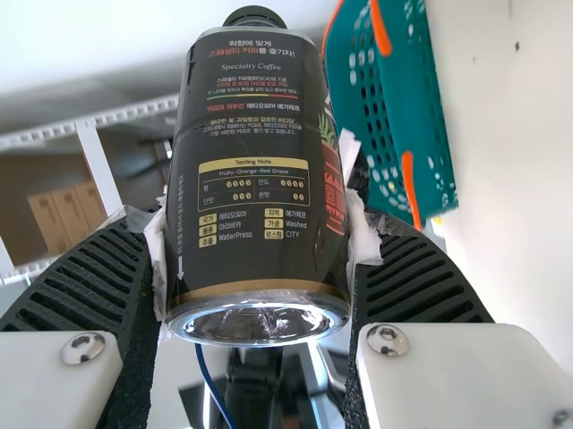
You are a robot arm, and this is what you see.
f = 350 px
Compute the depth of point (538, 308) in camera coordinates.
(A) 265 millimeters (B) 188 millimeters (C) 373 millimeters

(C) 373 millimeters

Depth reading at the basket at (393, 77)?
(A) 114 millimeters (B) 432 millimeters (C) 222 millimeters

(B) 432 millimeters

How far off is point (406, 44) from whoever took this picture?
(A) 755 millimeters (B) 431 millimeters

(B) 431 millimeters

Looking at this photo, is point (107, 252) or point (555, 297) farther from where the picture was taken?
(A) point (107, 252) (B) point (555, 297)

(B) point (555, 297)

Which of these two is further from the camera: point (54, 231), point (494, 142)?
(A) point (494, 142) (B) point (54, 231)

(B) point (54, 231)

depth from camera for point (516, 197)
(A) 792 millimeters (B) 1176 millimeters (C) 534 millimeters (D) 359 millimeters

(D) 359 millimeters

